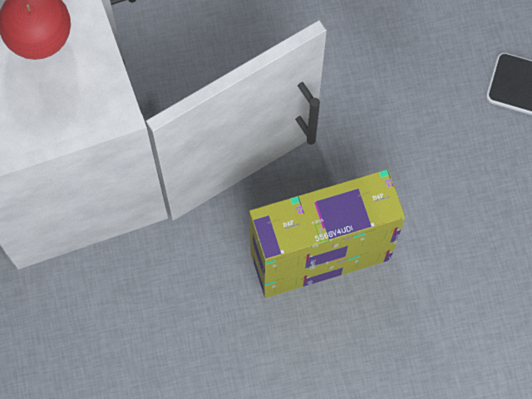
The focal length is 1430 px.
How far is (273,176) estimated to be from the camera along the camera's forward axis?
1.80 meters

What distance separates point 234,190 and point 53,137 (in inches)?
15.37

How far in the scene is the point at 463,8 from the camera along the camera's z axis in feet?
6.13

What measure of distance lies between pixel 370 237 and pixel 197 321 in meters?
0.26

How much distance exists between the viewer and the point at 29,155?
144.9 centimetres

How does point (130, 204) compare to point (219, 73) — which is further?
point (219, 73)

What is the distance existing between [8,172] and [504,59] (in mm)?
709

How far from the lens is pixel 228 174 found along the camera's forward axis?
174.7cm

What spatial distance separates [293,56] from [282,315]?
0.39 metres

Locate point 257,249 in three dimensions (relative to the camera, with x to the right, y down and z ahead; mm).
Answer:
(-10, 58, 1642)

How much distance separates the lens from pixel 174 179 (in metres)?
1.64

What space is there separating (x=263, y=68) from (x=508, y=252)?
46.8 centimetres

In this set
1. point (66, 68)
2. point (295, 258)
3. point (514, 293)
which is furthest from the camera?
point (514, 293)

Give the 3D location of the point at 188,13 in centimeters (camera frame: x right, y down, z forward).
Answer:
(-10.1, -24.3, 186.7)

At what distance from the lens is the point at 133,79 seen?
1841 millimetres

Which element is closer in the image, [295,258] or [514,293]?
[295,258]

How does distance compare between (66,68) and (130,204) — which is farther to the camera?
(130,204)

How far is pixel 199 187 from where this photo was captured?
5.659 ft

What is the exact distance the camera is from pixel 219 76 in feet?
6.04

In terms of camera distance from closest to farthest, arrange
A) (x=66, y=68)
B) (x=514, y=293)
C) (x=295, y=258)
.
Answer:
(x=66, y=68) → (x=295, y=258) → (x=514, y=293)

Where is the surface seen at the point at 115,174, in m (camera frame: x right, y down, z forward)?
(-0.164, -0.027, 1.563)

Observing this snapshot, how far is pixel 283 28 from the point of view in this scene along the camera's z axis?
186.1 centimetres

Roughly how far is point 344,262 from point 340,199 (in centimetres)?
13.7
